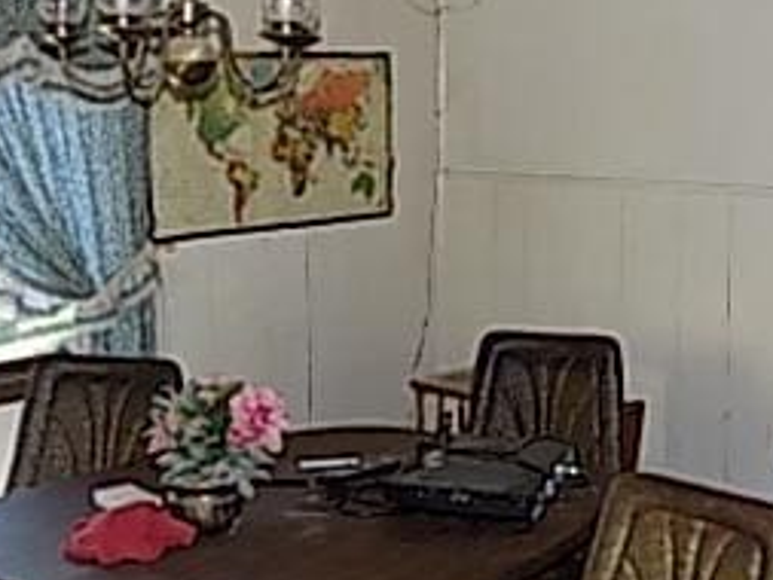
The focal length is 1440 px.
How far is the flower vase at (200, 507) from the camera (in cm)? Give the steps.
Edges: (167, 502), (245, 500)
Actual size ~ 15.1 cm
Size in the image = sqrt((245 - 167)**2 + (502 - 500)**2) = 78 px
Depth = focal length * actual size / size in the image = 1440 * 15.1 / 78 = 278.8 cm
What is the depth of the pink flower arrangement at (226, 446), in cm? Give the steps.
Edges: (146, 432), (288, 432)
Actual size ~ 27.1 cm
Size in the image = 288 - 146 = 142 px
Depth = focal length * actual size / size in the image = 1440 * 27.1 / 142 = 274.8 cm
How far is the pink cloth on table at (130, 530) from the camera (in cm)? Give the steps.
Edges: (63, 544), (197, 532)
Actual size ~ 24.7 cm
Size in the image = sqrt((197 - 63)**2 + (544 - 532)**2) = 135 px
Depth = focal length * actual size / size in the image = 1440 * 24.7 / 135 = 263.5 cm
